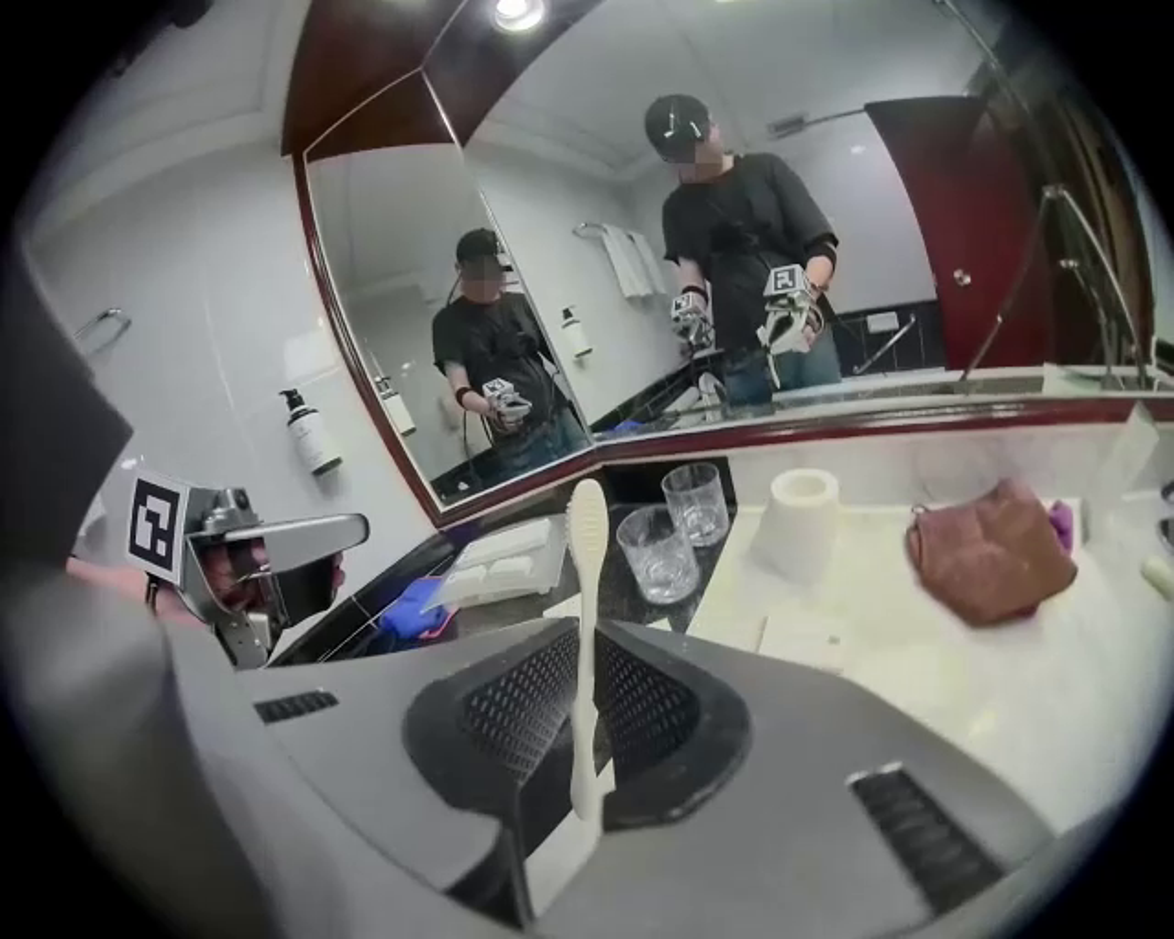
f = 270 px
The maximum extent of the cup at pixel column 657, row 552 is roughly 114 mm.
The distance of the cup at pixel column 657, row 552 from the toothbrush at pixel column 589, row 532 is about 185 mm.
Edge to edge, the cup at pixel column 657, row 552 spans 66 mm.
